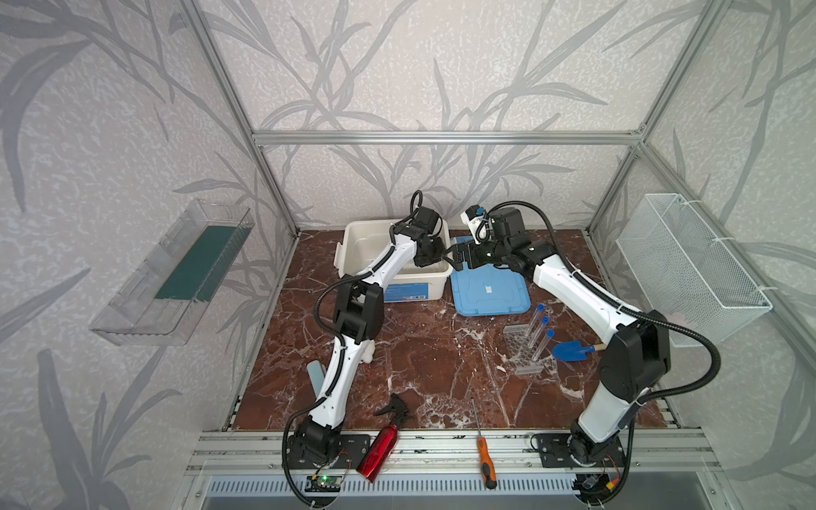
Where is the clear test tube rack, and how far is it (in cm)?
(519, 353), 91.6 cm
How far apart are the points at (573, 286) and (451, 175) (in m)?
0.678
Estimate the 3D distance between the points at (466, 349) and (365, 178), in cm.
66.9
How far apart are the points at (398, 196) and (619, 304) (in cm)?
84.6
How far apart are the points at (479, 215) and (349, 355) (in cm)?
43.0
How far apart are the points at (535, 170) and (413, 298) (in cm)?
61.2
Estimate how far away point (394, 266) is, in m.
0.703
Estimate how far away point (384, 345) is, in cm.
93.1
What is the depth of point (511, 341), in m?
0.922
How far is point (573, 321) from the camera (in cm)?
98.3
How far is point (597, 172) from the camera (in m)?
1.096
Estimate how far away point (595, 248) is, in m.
1.241
